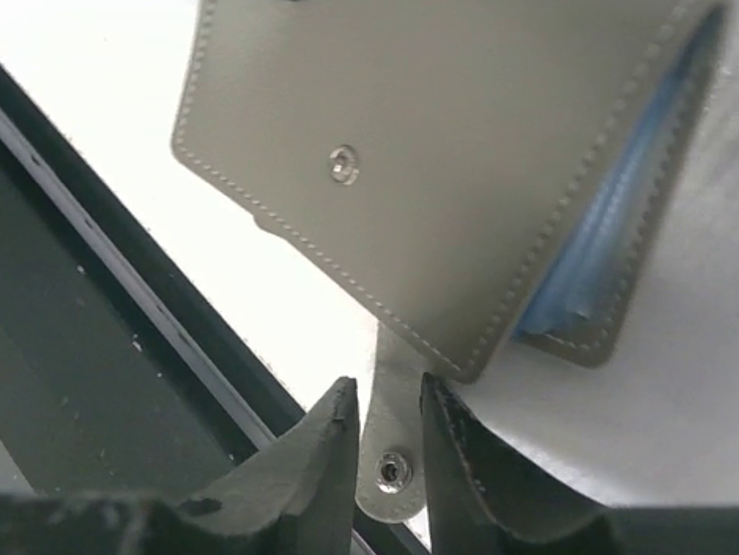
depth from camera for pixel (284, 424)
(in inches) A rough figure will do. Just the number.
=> 7
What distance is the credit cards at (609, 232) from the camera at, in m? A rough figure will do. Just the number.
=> 0.12
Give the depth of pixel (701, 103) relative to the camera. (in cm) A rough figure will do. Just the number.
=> 11
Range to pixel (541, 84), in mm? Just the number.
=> 113
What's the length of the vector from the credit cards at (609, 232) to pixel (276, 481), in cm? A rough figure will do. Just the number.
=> 8
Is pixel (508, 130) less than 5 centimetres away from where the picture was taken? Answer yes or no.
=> no
